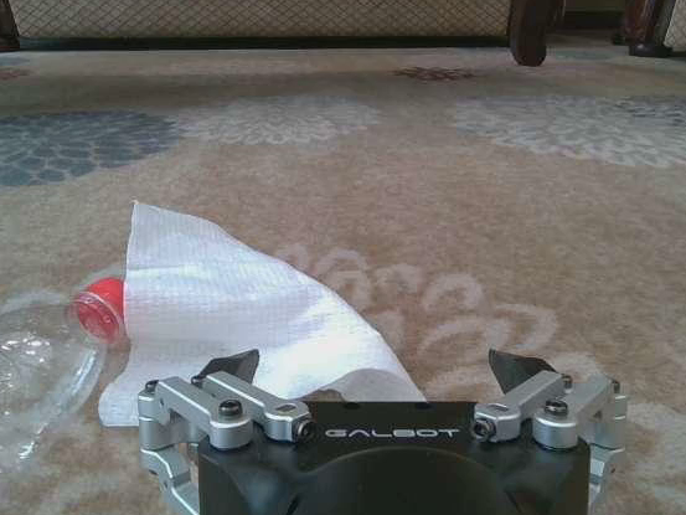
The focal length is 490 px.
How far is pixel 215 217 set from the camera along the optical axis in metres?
0.436

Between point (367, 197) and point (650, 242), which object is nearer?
point (650, 242)

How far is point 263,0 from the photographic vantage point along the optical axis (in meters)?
1.568

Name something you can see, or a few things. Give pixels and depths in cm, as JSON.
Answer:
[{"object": "white sheet", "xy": [235, 312], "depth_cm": 27.5}]

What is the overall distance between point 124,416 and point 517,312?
23.2 centimetres

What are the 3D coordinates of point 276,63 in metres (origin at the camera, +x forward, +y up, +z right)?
(1.356, 0.544, -0.188)

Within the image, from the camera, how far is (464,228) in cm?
41.7

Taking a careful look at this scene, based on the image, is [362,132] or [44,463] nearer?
[44,463]

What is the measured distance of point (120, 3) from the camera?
151.8cm

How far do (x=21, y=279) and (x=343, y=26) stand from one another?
5.079 feet

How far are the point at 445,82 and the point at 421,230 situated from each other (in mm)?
776

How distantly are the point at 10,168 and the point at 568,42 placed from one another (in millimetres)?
2032

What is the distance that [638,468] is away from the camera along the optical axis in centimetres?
20.9

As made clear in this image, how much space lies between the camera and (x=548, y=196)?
0.481 m

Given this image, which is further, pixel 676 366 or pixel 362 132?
pixel 362 132

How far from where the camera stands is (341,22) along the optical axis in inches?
64.49

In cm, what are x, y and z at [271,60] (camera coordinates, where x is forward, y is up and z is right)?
(141.3, 57.8, -21.0)

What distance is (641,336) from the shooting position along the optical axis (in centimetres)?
28.7
